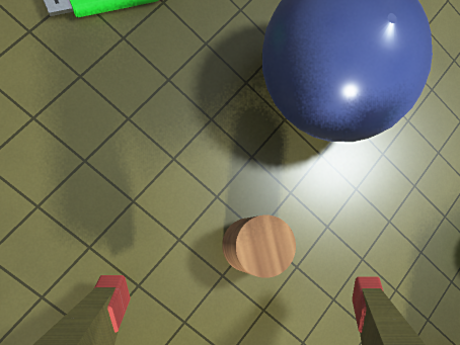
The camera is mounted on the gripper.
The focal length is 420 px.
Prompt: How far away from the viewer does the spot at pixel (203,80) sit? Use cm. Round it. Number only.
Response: 18

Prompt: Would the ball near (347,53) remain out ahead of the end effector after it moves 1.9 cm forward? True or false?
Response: true

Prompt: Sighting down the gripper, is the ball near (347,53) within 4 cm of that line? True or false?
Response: false

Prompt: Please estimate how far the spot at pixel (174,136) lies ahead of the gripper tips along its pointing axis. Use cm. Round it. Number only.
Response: 5

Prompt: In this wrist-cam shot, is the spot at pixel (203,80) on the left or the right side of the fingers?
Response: left

